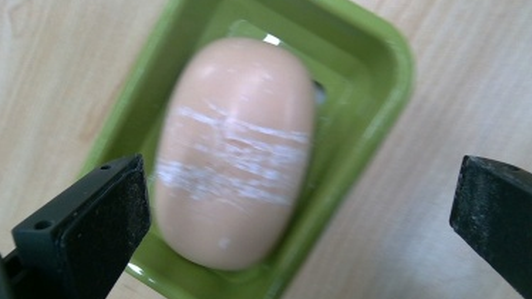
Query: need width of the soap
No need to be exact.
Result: 56 mm
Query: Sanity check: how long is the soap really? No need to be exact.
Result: 88 mm
